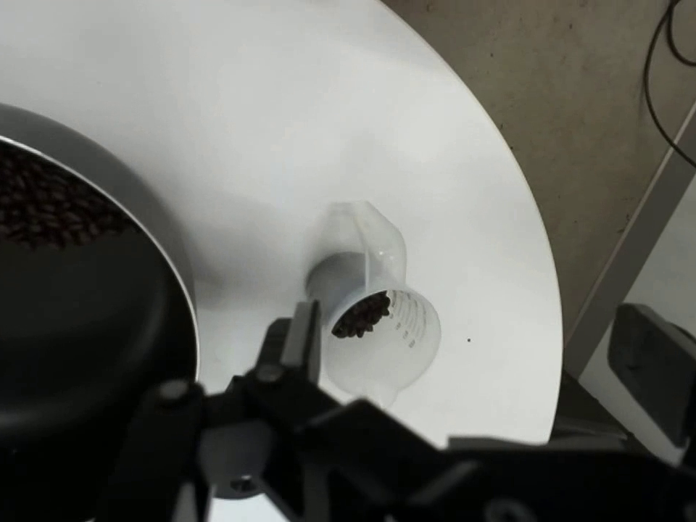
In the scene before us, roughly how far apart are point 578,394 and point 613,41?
34.90 inches

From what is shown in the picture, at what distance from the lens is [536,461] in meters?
0.093

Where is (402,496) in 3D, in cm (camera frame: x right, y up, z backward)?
(0.8, -3.4, -7.8)

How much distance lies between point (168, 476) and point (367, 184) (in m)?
0.323

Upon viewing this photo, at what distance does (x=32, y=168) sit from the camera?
0.326m

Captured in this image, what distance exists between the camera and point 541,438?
0.571 m

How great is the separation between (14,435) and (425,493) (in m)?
0.396

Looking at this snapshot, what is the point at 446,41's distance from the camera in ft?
3.769

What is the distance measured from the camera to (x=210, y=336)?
1.340ft

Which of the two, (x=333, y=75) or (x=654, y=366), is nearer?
(x=654, y=366)

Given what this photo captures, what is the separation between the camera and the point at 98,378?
1.275 feet

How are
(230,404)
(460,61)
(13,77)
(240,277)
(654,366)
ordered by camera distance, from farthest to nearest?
(460,61), (240,277), (13,77), (654,366), (230,404)

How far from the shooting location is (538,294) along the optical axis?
1.582ft

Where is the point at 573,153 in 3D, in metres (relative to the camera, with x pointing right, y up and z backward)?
(0.577, 0.275, -1.345)

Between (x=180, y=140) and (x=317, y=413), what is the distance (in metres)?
0.288

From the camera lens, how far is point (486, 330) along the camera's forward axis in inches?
19.05
